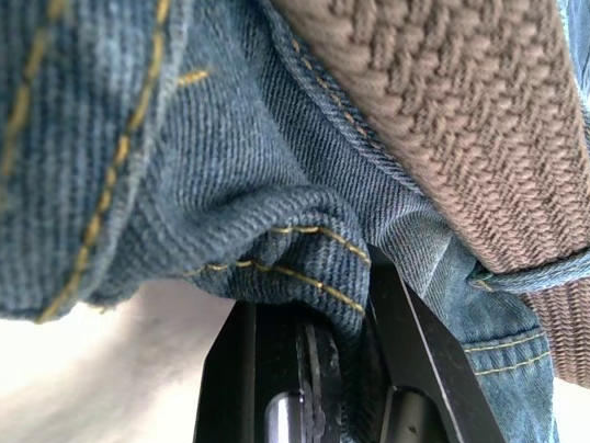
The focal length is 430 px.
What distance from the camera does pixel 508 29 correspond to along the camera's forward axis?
0.061m

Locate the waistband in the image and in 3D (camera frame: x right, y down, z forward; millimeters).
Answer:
[298,250], at (0, 4, 65)

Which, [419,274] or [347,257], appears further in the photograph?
[419,274]

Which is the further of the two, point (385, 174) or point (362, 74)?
point (385, 174)

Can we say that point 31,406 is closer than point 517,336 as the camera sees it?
Yes

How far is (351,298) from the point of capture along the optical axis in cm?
6.4

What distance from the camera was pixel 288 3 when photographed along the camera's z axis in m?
0.057

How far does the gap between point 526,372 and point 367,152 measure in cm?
9.8

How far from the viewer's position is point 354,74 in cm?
6.3

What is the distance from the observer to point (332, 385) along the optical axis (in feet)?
0.206

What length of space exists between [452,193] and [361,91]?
31 millimetres

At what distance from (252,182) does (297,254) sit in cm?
1.3

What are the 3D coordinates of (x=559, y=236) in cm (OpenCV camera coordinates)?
(6.1, 0.3, 10.0)

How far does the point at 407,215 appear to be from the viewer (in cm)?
9.7

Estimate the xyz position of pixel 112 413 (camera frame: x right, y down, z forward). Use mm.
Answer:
(-37, 39, 85)

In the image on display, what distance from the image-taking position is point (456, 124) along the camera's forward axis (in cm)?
7.0

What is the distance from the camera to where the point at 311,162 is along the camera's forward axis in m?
0.085
